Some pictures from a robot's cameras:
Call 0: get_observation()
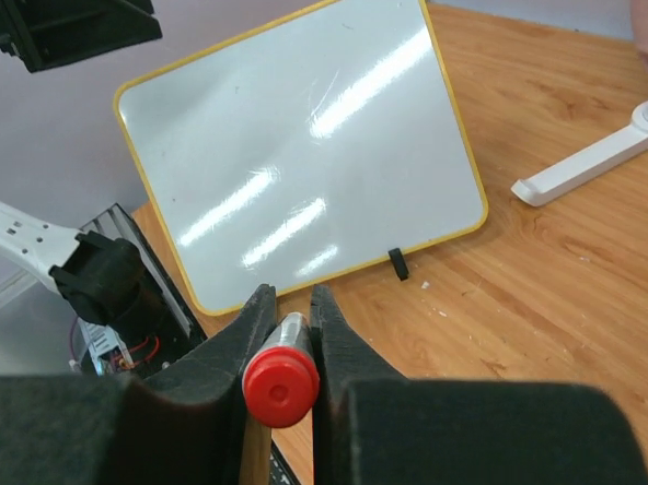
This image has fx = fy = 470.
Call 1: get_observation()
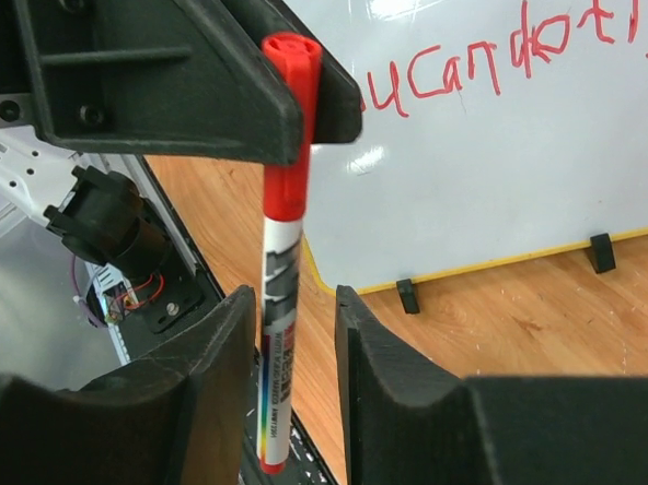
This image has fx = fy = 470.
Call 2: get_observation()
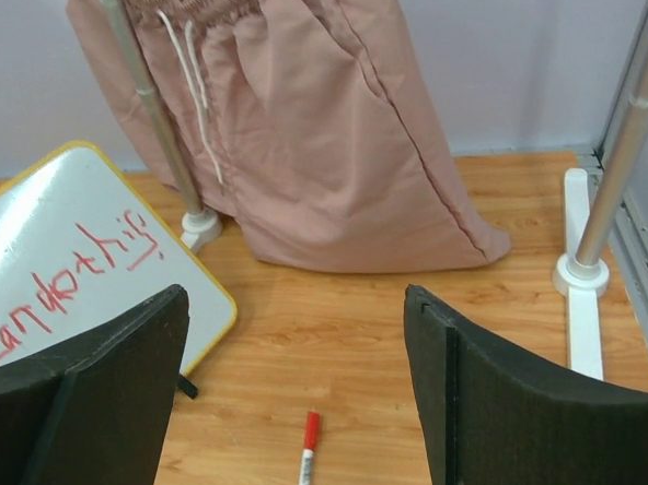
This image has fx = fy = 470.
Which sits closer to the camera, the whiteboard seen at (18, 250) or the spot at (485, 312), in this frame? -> whiteboard seen at (18, 250)
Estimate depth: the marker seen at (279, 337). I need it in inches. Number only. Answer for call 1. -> 5.1
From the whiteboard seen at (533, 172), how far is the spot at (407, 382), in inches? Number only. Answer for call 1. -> 13.1
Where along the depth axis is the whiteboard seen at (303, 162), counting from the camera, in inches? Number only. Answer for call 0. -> 19.9
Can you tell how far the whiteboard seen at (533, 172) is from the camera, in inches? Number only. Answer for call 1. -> 14.3
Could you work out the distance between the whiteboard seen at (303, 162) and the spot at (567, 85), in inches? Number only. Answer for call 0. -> 16.0
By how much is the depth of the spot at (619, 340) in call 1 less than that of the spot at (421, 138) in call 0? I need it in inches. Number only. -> 5.1
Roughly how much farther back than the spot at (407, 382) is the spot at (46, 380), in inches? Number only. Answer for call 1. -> 18.2
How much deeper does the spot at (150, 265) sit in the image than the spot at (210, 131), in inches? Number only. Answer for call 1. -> 16.7
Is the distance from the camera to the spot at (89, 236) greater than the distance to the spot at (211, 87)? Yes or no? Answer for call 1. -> Yes.
